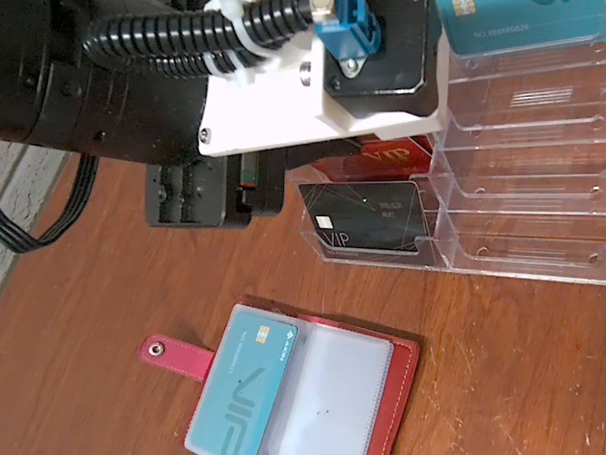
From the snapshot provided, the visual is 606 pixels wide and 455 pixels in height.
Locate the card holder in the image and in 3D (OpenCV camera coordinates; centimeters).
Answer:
[375,448], at (4.0, 11.5, 27.3)

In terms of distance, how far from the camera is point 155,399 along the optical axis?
0.41 meters

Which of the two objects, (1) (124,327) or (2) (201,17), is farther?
(1) (124,327)

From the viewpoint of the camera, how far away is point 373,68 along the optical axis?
6.12 inches

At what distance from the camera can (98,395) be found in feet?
1.48

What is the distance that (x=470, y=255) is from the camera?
293 millimetres

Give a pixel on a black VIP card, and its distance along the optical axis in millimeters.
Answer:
(367, 214), 313 millimeters

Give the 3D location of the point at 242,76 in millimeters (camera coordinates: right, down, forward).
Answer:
(-19, -47, 182)

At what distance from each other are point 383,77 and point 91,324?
0.43 meters

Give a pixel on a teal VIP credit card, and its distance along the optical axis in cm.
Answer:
(242, 396), 33.2 cm

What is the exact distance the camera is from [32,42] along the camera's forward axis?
0.539 ft

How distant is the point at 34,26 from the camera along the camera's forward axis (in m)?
0.16

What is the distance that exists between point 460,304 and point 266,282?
157mm

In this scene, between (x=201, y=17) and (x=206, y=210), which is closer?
(x=201, y=17)

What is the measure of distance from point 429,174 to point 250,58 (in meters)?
0.15

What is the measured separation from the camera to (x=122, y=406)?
1.398 ft

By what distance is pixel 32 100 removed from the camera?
170 mm

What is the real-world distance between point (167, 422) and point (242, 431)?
0.298 feet

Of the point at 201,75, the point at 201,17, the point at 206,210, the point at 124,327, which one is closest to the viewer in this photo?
the point at 201,17

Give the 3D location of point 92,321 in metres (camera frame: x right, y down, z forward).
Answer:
(-0.189, 0.083, 0.502)
